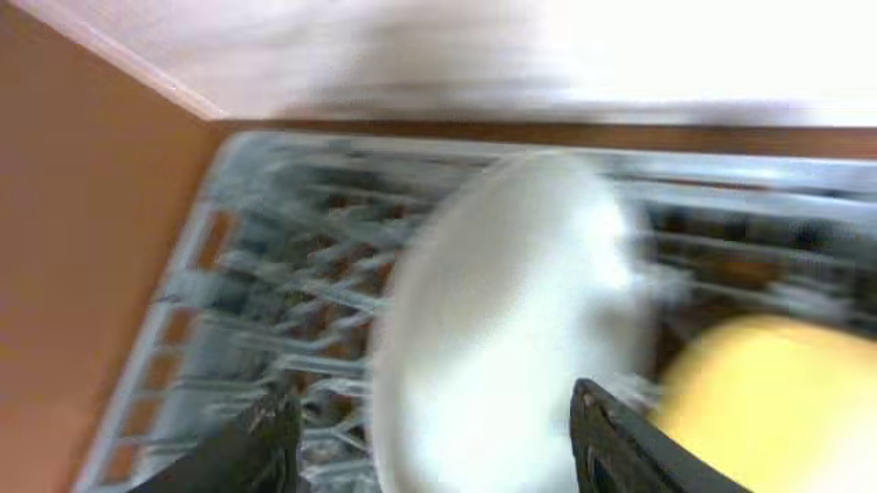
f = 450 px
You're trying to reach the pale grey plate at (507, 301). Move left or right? right
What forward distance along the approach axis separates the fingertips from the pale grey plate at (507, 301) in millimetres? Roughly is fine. 116
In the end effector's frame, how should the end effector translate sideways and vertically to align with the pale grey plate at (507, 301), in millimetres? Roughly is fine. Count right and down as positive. [34, 49]
